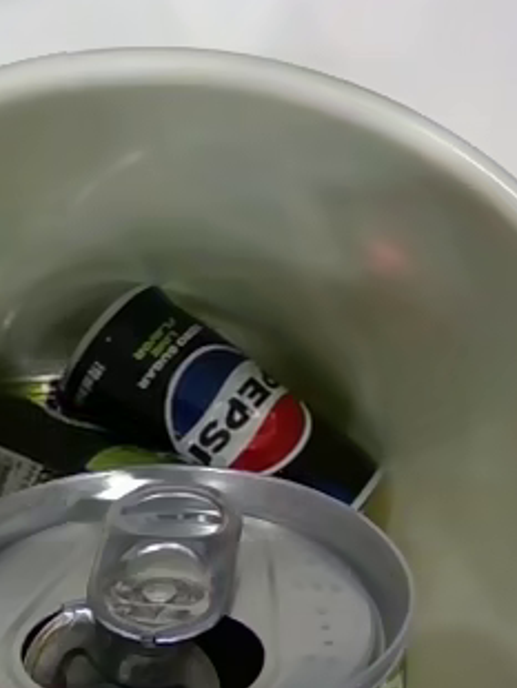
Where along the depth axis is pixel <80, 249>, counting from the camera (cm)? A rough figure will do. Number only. 26
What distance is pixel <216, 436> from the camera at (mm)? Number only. 280
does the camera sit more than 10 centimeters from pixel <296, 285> yes
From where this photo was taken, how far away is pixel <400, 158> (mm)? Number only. 173
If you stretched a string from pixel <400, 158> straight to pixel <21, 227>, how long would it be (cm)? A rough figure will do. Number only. 10
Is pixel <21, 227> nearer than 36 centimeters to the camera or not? yes
